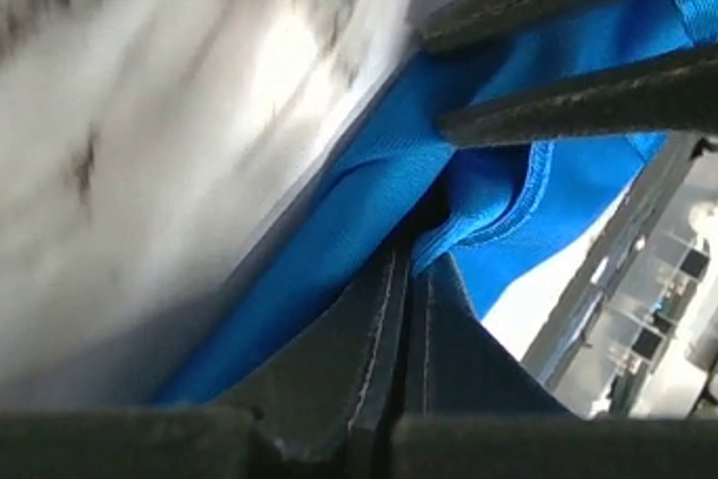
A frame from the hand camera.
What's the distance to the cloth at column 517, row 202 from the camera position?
0.146 m
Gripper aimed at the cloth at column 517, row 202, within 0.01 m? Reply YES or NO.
NO
